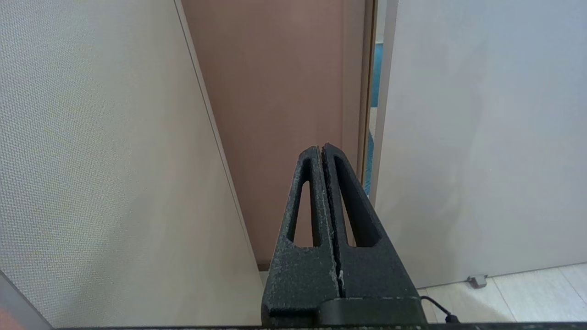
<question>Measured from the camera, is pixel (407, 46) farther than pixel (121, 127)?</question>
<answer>Yes</answer>
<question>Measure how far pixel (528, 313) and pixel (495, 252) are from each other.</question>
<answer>17.1 cm</answer>
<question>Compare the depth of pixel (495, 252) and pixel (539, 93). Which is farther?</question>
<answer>Pixel (495, 252)</answer>
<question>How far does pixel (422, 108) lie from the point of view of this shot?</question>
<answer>51.0 cm</answer>
